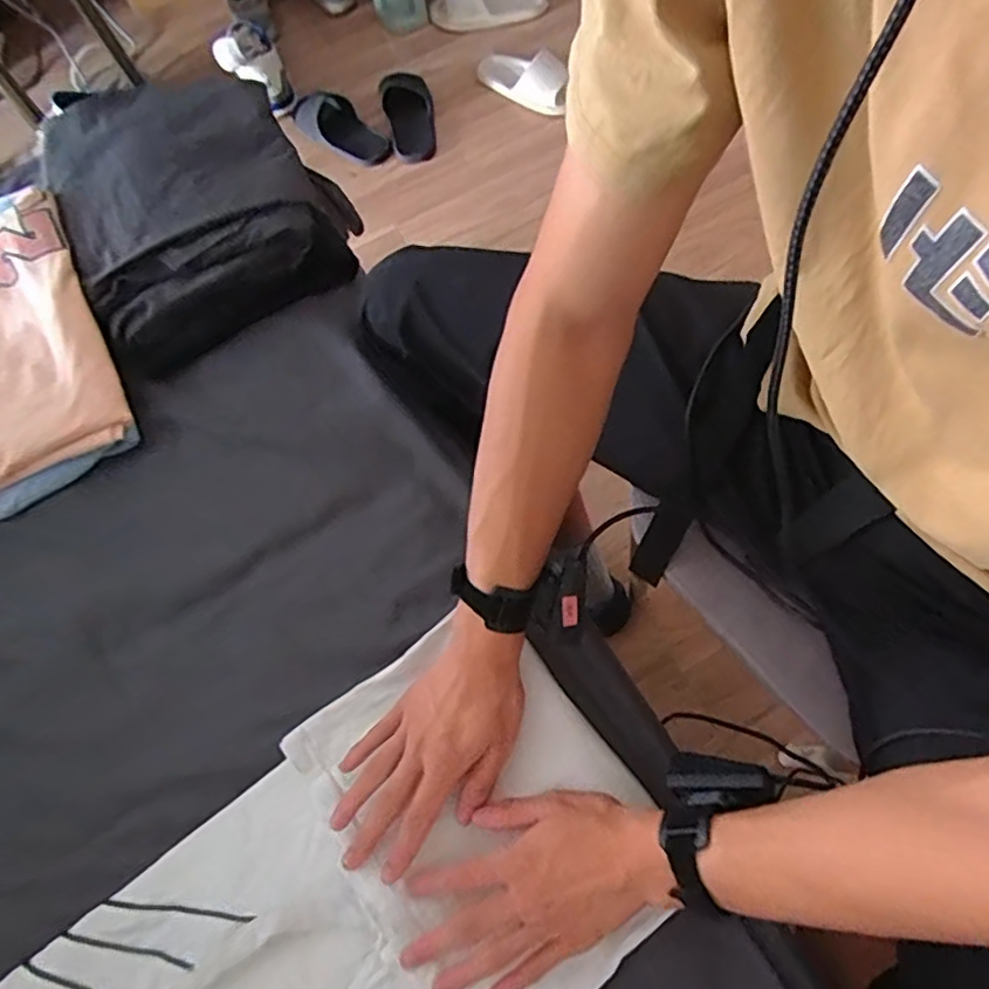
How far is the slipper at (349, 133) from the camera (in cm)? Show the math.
Opposite edges: (297, 102), (392, 153)
True size across the view: about 22.4 cm
Size in the image = sqrt((392 - 297)^2 + (153 - 102)^2) = 108 px
Focal length: about 680 px
Depth = focal length * true size / size in the image = 680 * 22.4 / 108 = 141.0 cm
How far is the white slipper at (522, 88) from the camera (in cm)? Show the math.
Opposite edges: (477, 78), (568, 78)
True size across the view: about 19.1 cm
Size in the image = 568 - 477 = 91 px
Depth = focal length * true size / size in the image = 680 * 19.1 / 91 = 142.7 cm
